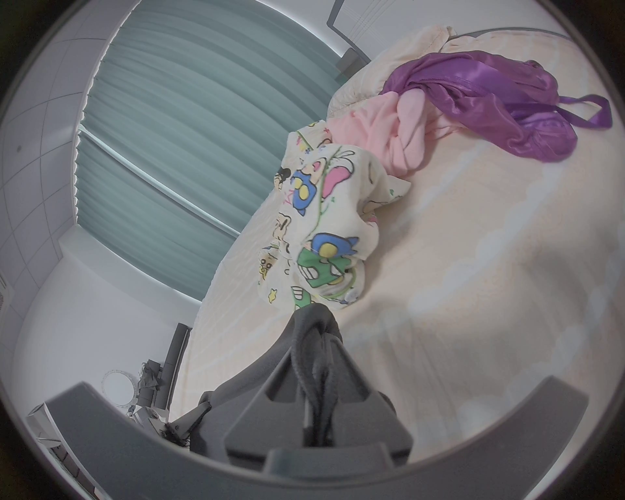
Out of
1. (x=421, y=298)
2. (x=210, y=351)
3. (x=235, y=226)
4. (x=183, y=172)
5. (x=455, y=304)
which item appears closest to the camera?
(x=455, y=304)

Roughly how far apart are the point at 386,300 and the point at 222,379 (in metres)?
0.37

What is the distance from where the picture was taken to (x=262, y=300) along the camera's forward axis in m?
0.30

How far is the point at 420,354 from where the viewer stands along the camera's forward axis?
3.27 inches

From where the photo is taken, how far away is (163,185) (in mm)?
1231

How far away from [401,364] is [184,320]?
9.341 ft

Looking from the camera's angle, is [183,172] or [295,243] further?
[183,172]

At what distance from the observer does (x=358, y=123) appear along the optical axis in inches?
6.23

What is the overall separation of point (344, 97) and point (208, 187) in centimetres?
135.6

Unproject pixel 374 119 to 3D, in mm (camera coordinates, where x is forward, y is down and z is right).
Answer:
(153, -146, 69)

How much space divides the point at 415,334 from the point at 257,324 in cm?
24.6

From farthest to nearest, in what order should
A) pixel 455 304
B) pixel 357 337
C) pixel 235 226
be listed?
pixel 235 226 → pixel 357 337 → pixel 455 304

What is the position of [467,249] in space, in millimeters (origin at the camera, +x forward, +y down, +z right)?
(89, 0, 105)

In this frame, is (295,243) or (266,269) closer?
(295,243)

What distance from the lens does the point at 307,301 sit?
170 mm

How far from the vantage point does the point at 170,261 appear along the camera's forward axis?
5.905ft

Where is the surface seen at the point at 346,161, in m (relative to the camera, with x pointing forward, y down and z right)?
(0.113, -0.065, 0.025)

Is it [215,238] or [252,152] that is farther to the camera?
[215,238]

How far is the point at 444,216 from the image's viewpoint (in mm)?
114

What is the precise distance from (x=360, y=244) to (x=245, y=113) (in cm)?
148.8

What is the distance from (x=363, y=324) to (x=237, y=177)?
1.56 meters

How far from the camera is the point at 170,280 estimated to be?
199.6 cm
